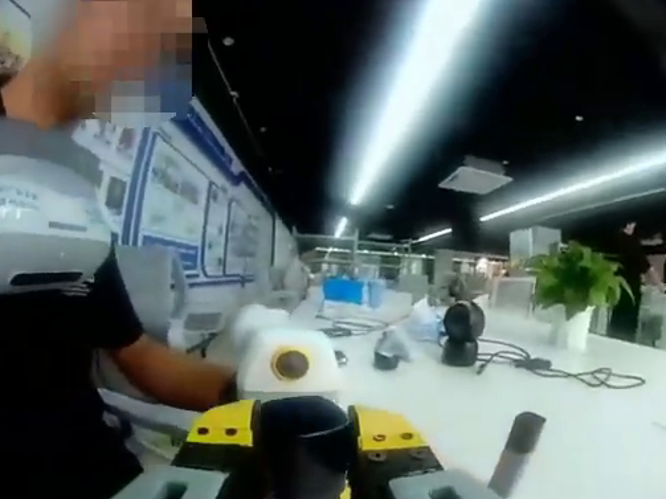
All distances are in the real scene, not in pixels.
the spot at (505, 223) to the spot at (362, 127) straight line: 370.6 centimeters.
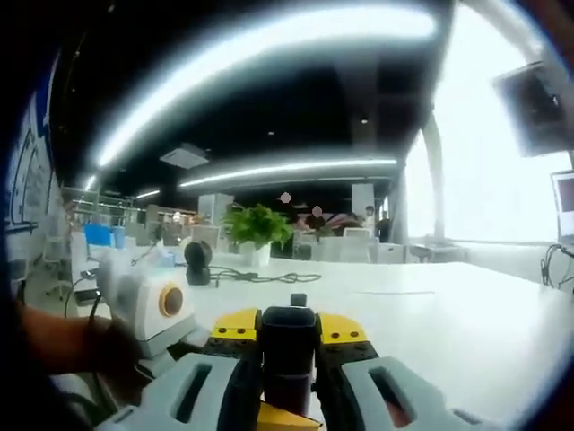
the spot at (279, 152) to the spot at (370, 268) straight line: 329.0 centimeters.
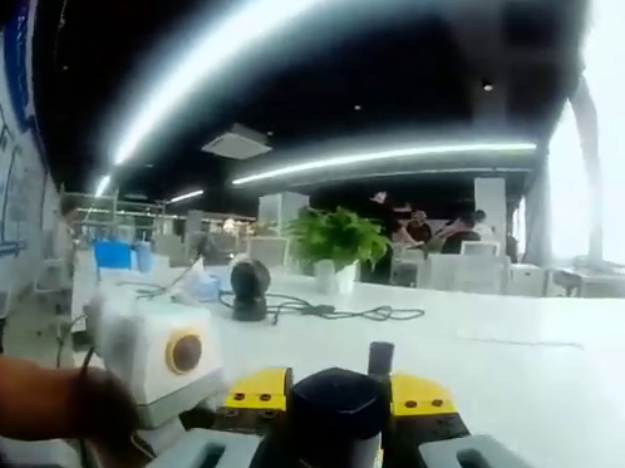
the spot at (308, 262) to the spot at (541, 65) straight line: 288.1 centimeters.
